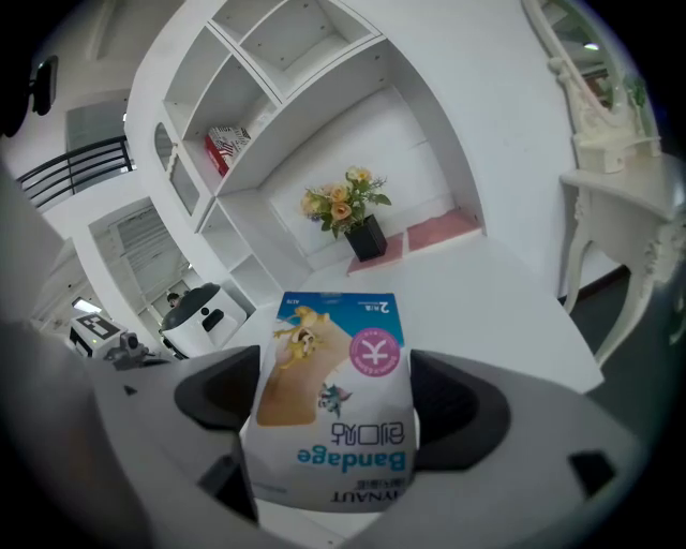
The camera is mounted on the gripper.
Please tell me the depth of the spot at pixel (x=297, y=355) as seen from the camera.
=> About 3.3 inches.
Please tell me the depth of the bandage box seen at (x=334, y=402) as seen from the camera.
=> About 2.6 inches.
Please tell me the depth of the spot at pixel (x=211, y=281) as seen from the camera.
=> About 53.9 inches.
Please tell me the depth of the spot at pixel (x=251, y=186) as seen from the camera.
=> About 24.5 inches.
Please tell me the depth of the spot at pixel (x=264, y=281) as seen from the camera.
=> About 34.8 inches.
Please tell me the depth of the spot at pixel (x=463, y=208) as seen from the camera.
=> About 15.8 inches.
